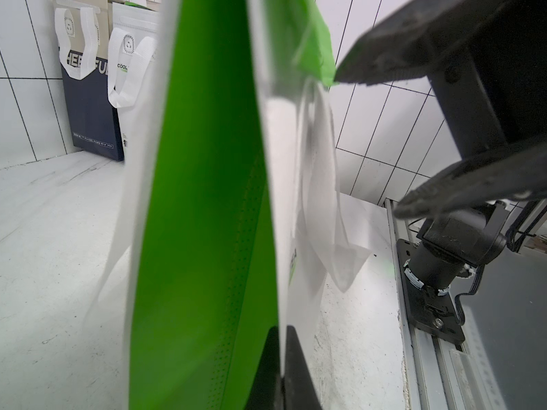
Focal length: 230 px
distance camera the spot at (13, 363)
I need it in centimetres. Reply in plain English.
Depth: 19.7 cm.
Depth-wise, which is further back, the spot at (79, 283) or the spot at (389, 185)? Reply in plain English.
I think the spot at (389, 185).
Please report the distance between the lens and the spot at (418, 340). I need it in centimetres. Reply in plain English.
The camera is 29.5 cm from the spot at (418, 340).
